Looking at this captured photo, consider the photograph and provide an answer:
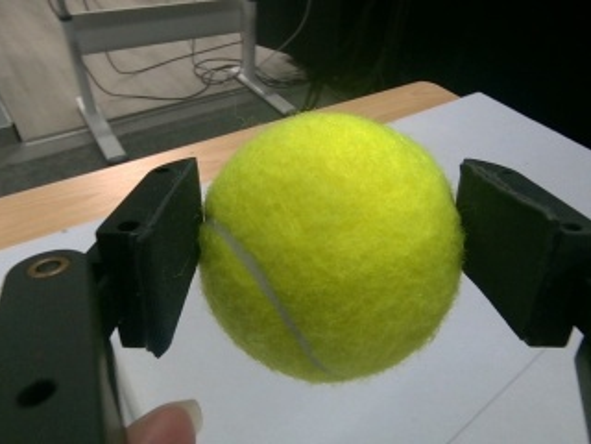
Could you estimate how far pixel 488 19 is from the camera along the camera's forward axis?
1.188 meters

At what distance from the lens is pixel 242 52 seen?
1.974 metres

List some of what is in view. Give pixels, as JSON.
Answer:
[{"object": "ball", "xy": [331, 246]}]

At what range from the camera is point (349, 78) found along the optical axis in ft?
6.582

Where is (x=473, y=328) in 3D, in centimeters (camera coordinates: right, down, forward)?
(13.7, 8.2, 30.4)

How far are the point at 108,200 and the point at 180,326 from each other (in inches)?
7.47

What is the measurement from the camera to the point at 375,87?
5.268 ft

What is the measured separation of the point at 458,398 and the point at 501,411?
1.10 inches

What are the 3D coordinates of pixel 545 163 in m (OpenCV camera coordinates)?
(0.309, -0.072, 0.487)

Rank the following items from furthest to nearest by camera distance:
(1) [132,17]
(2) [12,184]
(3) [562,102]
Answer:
1. (1) [132,17]
2. (2) [12,184]
3. (3) [562,102]

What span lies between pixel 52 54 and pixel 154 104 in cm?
79.2

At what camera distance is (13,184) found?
4.537 feet

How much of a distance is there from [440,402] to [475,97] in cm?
50.2

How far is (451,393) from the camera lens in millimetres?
264

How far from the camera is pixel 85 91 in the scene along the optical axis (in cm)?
164.3

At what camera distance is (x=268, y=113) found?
189.1 cm

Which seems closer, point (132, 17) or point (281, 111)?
point (132, 17)

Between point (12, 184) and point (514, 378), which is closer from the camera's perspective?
point (514, 378)
